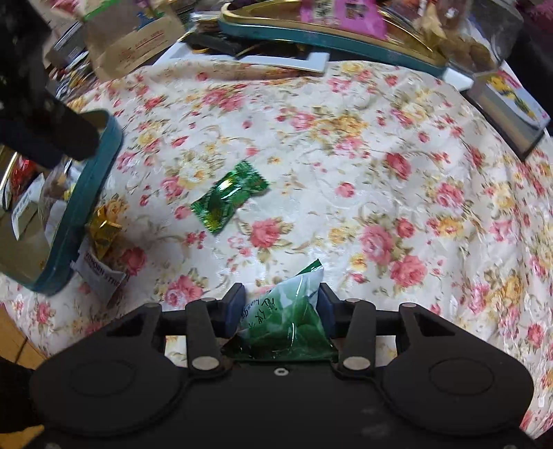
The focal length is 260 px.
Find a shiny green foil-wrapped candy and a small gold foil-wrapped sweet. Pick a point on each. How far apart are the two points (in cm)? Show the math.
Shiny green foil-wrapped candy: at (229, 197), depth ≈ 18.6 cm
Small gold foil-wrapped sweet: at (103, 229), depth ≈ 17.7 cm
Offset in the image plane ≈ 11.2 cm
Depth offset = 18.6 − 17.7 = 0.9 cm
Distance = √(offset in the image plane² + depth offset²) = √(11.2² + 0.9²) = 11.2 cm
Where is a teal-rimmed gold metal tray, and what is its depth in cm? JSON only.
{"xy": [86, 193], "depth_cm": 18.6}
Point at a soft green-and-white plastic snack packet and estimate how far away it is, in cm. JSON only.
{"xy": [286, 321], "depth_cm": 11.5}
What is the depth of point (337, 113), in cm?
22.3
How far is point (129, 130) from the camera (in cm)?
23.6
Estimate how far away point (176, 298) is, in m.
0.17
